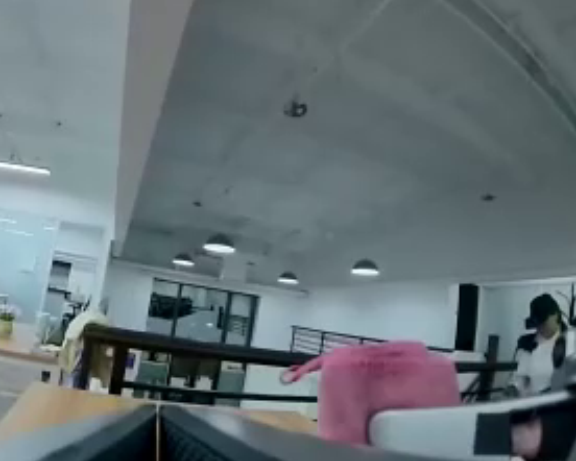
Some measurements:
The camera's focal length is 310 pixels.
Looking at the pink cloth at pixel (x=385, y=389) and the spot at (x=245, y=107), the one further back is the spot at (x=245, y=107).
The photo places the spot at (x=278, y=174) at a depth of 5.32 m.
Looking at the spot at (x=193, y=182) and the spot at (x=414, y=284), the one further back is the spot at (x=414, y=284).
Seen from the camera, of the spot at (x=357, y=84) and the spot at (x=159, y=182) the further one is the spot at (x=159, y=182).
The camera is separated from the spot at (x=255, y=190) by 5.85 m.
The vector from the spot at (x=245, y=107) to the pink cloth at pixel (x=385, y=389) has a length of 3.95 m.
